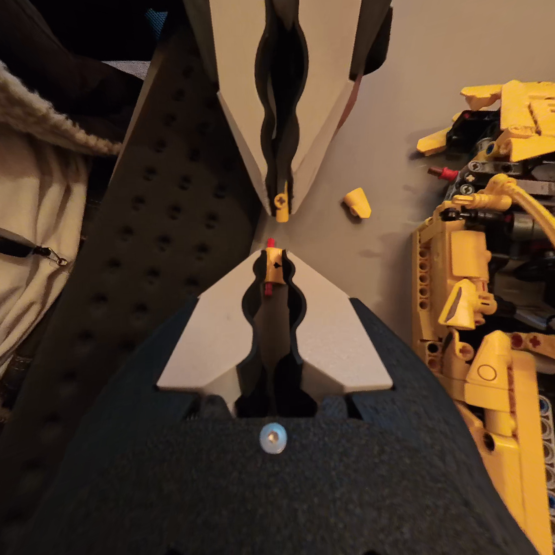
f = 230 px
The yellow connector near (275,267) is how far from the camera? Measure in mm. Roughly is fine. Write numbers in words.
One hundred fifty-one millimetres

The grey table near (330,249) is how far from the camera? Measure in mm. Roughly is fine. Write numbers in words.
One hundred fifty-nine millimetres

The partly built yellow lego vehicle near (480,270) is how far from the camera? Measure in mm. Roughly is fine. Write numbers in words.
One hundred eight millimetres

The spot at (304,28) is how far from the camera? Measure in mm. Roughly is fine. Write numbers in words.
Ninety-seven millimetres

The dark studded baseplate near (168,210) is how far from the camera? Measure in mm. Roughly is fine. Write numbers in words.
One hundred forty-eight millimetres

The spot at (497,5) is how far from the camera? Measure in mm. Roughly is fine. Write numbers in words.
One hundred ninety-three millimetres

